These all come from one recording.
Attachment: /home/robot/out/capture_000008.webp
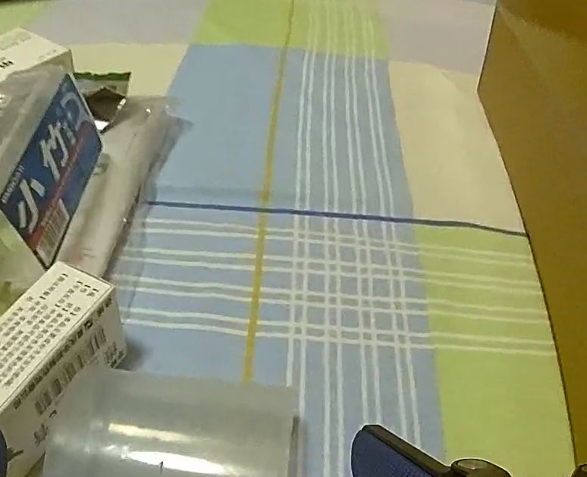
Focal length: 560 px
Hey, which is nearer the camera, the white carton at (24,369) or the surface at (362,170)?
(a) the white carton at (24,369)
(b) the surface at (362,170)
(a) the white carton at (24,369)

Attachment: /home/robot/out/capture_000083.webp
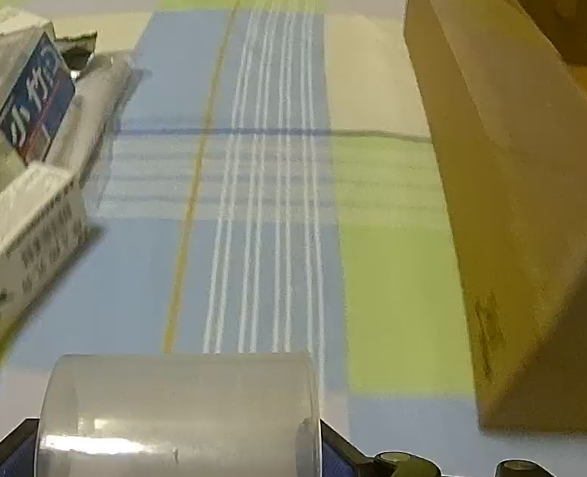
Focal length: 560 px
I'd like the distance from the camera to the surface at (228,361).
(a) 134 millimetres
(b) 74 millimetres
(a) 134 millimetres

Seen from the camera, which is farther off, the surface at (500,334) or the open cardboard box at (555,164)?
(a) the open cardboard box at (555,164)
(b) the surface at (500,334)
(b) the surface at (500,334)

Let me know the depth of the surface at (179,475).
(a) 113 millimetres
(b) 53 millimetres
(a) 113 millimetres

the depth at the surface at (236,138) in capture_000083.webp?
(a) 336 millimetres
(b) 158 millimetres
(a) 336 millimetres

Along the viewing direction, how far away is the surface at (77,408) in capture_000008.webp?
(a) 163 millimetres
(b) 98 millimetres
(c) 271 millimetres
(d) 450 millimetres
(a) 163 millimetres

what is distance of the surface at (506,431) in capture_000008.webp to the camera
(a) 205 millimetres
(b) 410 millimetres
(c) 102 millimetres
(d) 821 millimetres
(a) 205 millimetres

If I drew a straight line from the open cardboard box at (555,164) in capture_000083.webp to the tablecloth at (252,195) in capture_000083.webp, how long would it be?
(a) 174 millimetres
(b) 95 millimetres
(a) 174 millimetres

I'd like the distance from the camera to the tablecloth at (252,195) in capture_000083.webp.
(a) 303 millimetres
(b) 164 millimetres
(a) 303 millimetres

